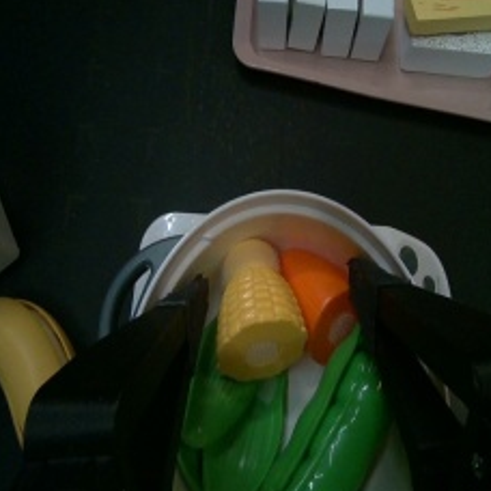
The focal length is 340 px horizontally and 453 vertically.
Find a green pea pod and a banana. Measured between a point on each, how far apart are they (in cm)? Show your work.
Green pea pod: pixel (343, 453), depth ≈ 14.2 cm
Banana: pixel (31, 345), depth ≈ 17.9 cm
Difference across the image ≈ 16.2 cm
Depth difference = 17.9 - 14.2 = 3.7 cm
Straight-line distance = √(difference across the image² + depth difference²) = √(16.2² + 3.7²) = 16.6 cm
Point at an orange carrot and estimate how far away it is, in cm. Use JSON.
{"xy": [321, 289], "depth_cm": 15.4}
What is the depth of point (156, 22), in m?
0.27
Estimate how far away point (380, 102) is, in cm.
25.5
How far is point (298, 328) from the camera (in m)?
0.14
